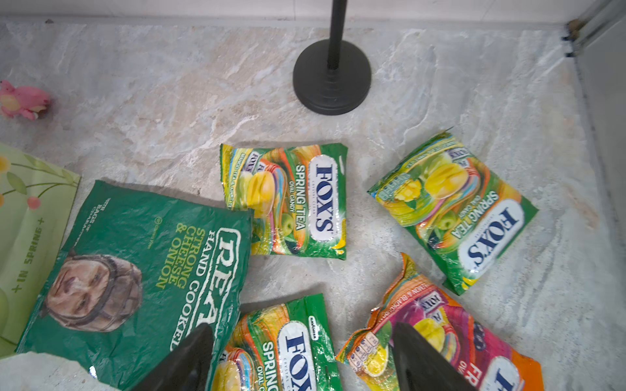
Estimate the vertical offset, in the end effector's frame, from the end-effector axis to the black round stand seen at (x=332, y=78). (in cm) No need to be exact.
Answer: up by 10
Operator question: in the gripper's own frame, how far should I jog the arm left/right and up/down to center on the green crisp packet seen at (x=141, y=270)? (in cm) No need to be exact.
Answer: left by 19, then down by 9
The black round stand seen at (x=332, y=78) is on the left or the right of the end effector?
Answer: right
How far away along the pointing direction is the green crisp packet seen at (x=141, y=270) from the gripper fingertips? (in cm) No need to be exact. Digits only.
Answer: 13
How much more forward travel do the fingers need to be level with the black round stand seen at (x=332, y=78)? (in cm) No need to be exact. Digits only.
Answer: 29
